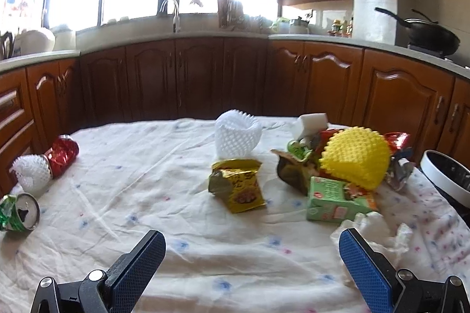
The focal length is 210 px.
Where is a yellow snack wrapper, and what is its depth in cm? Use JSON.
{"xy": [233, 179], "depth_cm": 23.3}
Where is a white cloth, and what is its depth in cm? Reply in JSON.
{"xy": [244, 304], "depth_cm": 14.8}
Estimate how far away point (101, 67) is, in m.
1.036
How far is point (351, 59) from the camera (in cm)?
83.9
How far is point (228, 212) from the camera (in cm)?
24.3
